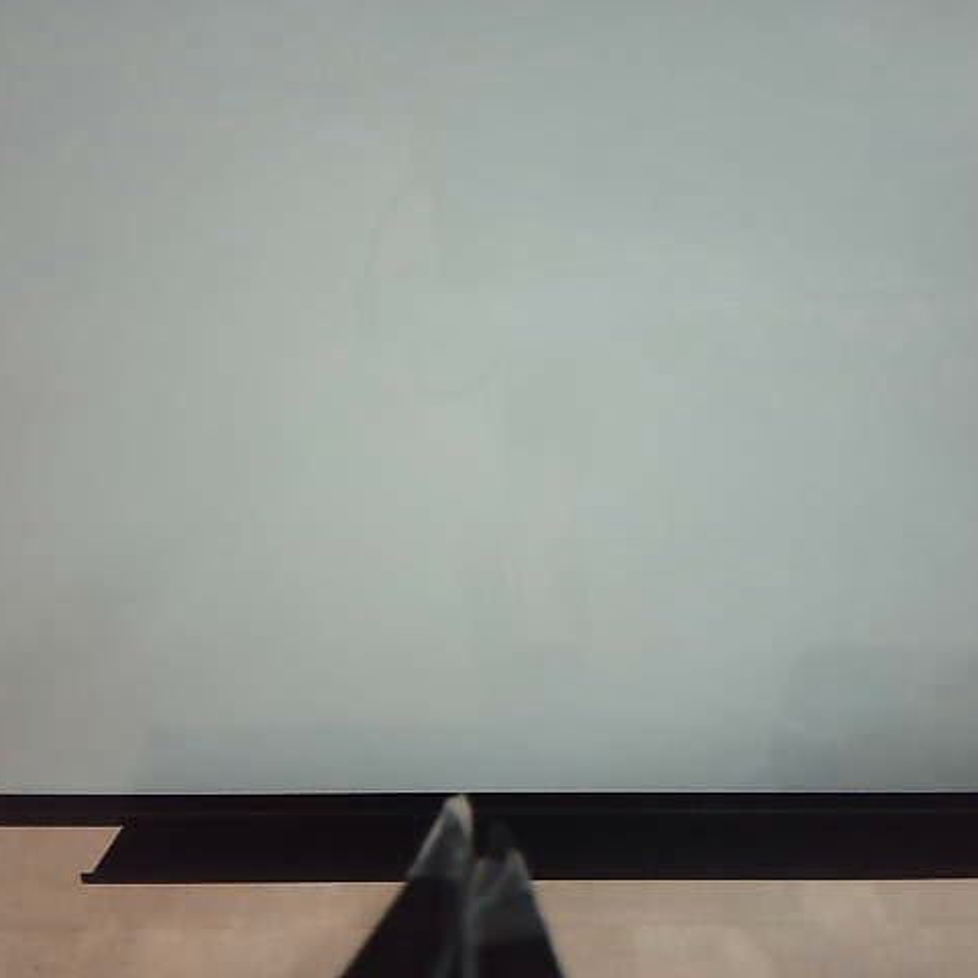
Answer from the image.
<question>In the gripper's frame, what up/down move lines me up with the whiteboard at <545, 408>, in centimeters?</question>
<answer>down: 8.6 centimeters</answer>
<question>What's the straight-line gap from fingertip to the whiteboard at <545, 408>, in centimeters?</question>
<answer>about 32.1 centimeters</answer>
